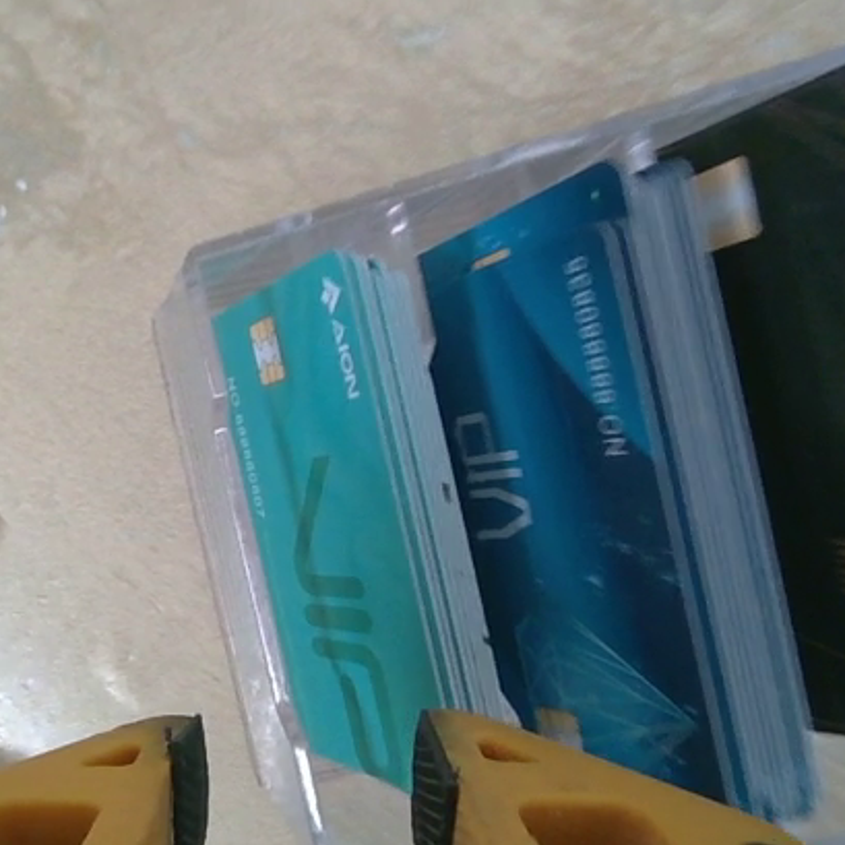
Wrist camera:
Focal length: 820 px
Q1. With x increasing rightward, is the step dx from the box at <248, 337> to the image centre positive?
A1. yes

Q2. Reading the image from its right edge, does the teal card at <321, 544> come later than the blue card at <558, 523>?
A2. yes

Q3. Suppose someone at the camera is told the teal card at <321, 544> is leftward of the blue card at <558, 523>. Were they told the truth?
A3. yes

